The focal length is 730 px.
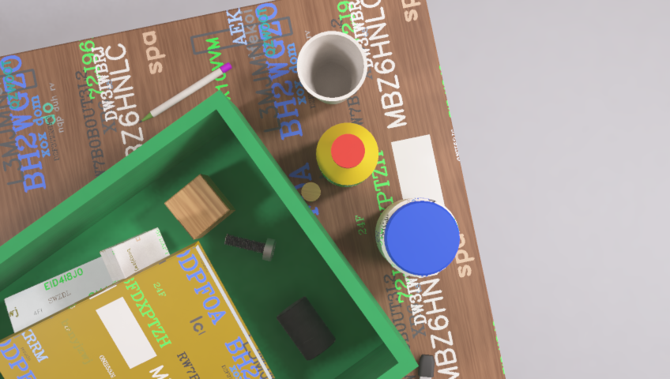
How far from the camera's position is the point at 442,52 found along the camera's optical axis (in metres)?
1.623

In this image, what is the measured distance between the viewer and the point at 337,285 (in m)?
0.762

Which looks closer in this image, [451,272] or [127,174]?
[127,174]

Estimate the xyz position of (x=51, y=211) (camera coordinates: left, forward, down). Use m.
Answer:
(0.250, 0.647, 0.019)

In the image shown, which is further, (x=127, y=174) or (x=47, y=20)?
(x=47, y=20)

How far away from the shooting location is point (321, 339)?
2.381ft

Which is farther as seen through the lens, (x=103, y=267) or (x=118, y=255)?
(x=103, y=267)

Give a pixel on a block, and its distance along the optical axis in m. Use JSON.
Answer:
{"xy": [200, 206], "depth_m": 0.718}

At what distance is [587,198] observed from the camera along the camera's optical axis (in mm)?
1615

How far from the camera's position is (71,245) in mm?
763

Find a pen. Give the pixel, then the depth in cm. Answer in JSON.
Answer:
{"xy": [187, 91], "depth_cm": 76.2}

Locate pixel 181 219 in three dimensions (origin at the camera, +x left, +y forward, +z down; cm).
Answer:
(15.0, 71.7, 3.0)

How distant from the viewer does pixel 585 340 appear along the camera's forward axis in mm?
1608

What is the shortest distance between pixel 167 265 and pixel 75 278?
0.502 feet

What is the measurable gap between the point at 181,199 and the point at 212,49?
0.548ft

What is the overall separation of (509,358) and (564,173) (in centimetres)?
42.4

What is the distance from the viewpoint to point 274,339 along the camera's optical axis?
0.760 meters

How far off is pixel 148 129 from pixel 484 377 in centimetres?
43.6

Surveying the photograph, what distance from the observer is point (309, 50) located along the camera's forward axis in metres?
0.694
